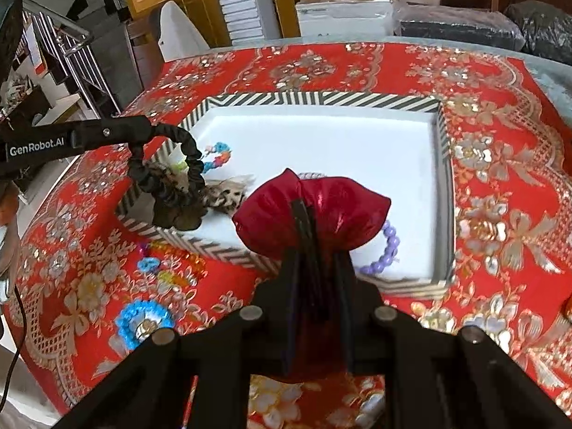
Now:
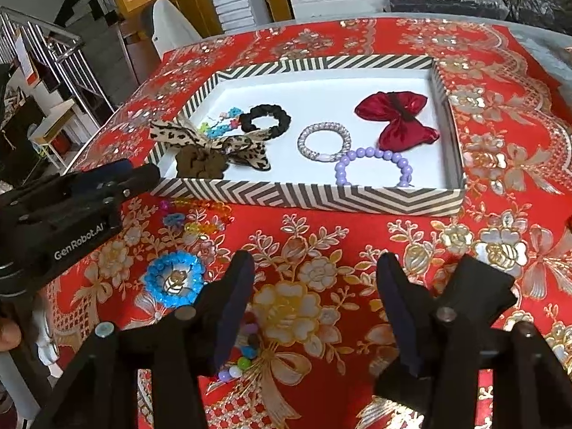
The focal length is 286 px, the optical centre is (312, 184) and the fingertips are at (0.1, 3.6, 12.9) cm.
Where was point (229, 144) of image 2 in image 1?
[206, 193]
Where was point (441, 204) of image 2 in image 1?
[424, 291]
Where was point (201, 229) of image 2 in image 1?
[174, 280]
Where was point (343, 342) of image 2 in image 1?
[301, 420]
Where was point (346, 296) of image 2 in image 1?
[310, 375]
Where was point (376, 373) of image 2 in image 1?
out of view
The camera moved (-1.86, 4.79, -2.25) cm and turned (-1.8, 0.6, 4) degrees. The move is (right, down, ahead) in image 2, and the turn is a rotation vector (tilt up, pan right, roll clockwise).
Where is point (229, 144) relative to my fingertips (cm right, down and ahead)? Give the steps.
Same point in image 1: (206, 193)
Lens distortion: small
Corrected for the turn = (206, 193) rotated by (1.8, -0.6, -4) degrees = (203, 192)
Parallax in y = 192 - 144 = 48 px
Pixels from centre = 192 - 184 = 8 px
Depth = (focal length * move down - pixels from centre * move ahead) / parallax = (286 * 4.79 - 8 * (-2.25)) / 48 = (1369.94 - (-18)) / 48 = 1387.94 / 48 = 28.9 cm
Right of the camera: about -8.7 cm
Down from the camera: about -4.2 cm
Offset = (right, down, depth) - fingertips = (-8.7, -4.2, 28.9) - (0.1, 3.6, 12.9) = (-8.8, -7.8, 16.0) cm
If I closed now, would that point be between the fingertips? no
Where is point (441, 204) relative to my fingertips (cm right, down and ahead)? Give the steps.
Same point in image 1: (424, 291)
Lens distortion: too large to triangulate
Depth by eye: about 20.3 cm
Right of the camera: about 9.9 cm
Down from the camera: about 1.5 cm
Offset = (right, down, depth) - fingertips = (9.9, 1.5, 20.3) - (0.1, 3.6, 12.9) = (9.8, -2.1, 7.4) cm
If I closed now, would that point be between the fingertips? no
